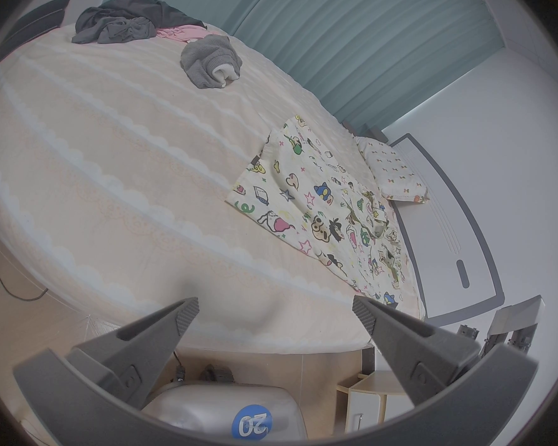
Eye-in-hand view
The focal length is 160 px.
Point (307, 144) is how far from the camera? 0.390m
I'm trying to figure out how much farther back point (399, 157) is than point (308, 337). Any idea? 0.877m
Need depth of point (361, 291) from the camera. 0.284m
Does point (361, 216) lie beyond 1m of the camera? no
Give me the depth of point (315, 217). 0.253m
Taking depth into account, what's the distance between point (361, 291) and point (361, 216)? 0.239m
